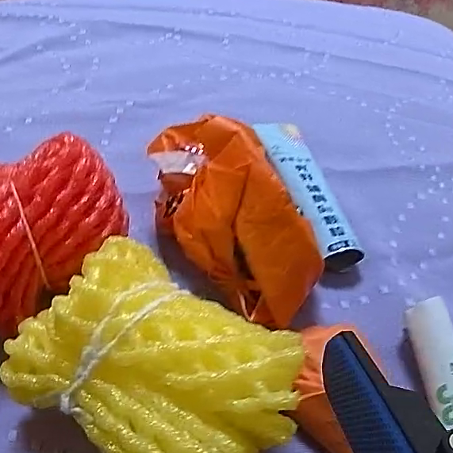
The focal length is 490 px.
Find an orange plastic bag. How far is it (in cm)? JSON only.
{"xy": [229, 213], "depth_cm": 14.6}
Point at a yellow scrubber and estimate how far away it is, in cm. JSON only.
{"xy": [172, 385], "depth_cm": 10.1}
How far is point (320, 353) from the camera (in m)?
0.14
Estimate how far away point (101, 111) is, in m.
0.24
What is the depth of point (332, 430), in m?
0.12
